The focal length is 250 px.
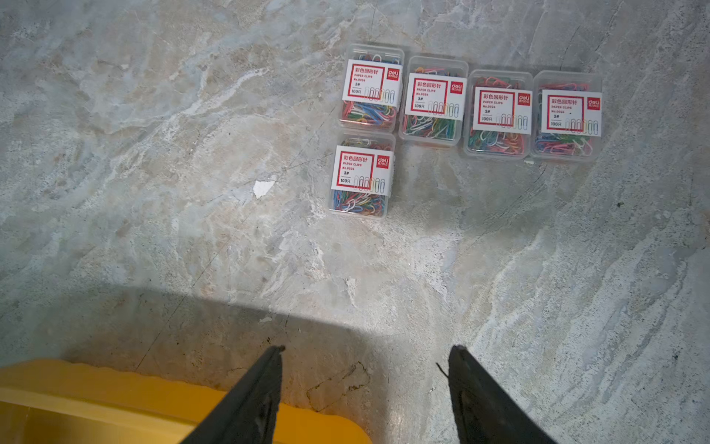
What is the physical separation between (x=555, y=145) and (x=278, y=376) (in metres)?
0.249

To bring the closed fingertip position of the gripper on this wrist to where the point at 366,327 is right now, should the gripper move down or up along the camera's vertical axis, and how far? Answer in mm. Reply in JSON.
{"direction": "down", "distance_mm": 38}

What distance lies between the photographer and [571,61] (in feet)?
0.777

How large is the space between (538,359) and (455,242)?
4.44 inches

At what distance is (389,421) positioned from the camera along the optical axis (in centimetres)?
21.1

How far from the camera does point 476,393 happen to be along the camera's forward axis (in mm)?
75

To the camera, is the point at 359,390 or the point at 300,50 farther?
the point at 300,50

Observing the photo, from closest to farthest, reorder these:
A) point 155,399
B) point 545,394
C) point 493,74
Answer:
1. point 155,399
2. point 545,394
3. point 493,74

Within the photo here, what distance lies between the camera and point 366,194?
0.683 ft

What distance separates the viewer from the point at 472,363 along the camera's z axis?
0.271 ft

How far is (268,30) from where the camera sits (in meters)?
0.252

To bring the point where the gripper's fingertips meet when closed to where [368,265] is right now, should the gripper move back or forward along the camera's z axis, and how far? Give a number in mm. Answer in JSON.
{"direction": "forward", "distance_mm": 130}

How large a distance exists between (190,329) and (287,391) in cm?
10.2

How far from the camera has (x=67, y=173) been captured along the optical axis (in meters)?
0.244

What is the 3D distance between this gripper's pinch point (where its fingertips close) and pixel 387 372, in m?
0.142

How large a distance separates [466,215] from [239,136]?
0.739ft

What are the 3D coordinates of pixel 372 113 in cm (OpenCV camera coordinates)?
(1.0, -8.6, 21.7)

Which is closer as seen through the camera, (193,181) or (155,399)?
(155,399)

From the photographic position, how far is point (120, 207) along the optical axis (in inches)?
9.41

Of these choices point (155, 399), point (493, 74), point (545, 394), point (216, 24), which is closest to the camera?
point (155, 399)

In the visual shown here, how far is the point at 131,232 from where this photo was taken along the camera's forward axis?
0.236 metres

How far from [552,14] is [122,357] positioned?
50.2 cm

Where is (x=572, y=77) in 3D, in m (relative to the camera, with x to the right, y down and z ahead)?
(0.182, -0.114, 0.214)

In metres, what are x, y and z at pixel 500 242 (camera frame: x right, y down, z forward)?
(0.125, 0.019, 0.223)

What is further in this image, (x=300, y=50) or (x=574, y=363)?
(x=300, y=50)

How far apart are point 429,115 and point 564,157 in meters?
0.116

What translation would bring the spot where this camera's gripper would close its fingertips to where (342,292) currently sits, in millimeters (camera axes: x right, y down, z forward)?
(-17, 10, 129)
